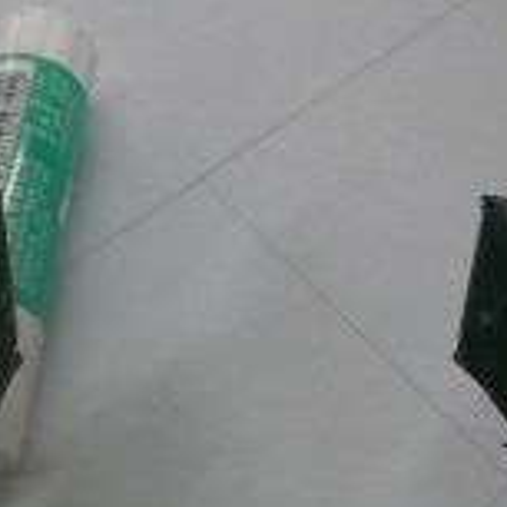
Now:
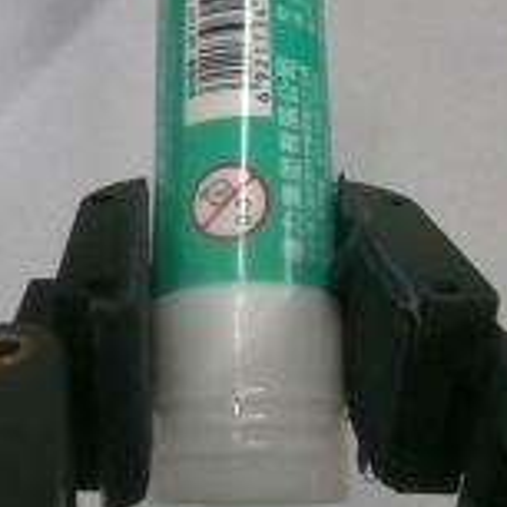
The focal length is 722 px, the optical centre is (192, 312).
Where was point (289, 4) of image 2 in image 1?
moved
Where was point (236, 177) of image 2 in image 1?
moved
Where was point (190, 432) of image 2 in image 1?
moved
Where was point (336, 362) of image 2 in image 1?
moved
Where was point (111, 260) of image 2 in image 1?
on the gripper
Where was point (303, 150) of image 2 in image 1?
moved
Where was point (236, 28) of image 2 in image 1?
moved
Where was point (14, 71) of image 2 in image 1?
out of view
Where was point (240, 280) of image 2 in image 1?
moved
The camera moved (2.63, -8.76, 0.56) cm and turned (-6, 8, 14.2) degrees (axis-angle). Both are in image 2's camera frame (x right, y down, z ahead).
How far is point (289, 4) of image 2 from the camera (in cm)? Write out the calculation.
Same point in image 1: it moved, so can't triangulate
Depth ~ 8.9 cm
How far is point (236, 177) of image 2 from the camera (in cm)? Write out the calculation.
Same point in image 1: it moved, so can't triangulate
Depth ~ 8.2 cm
